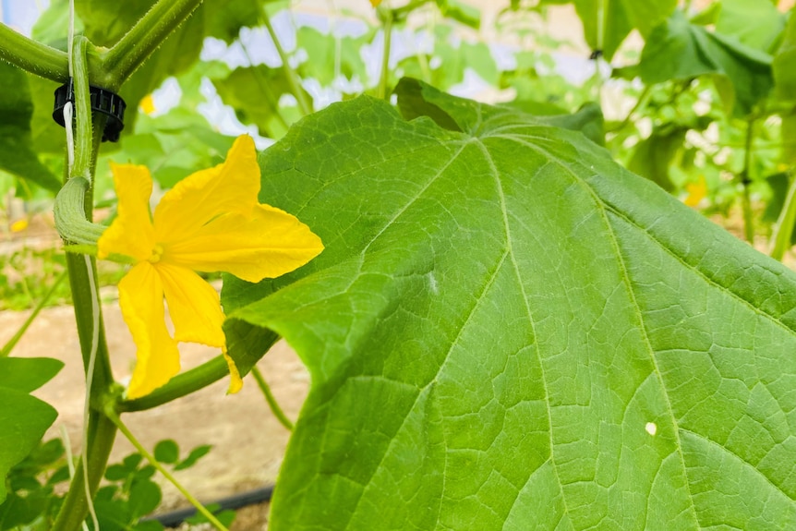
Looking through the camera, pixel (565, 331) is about 273 mm away.
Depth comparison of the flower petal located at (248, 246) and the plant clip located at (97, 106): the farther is the plant clip.
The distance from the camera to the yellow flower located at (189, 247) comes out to 234 mm.
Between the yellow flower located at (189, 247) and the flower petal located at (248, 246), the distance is 16 mm.
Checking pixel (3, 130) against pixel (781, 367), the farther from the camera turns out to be pixel (3, 130).
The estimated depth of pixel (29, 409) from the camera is 297 mm.
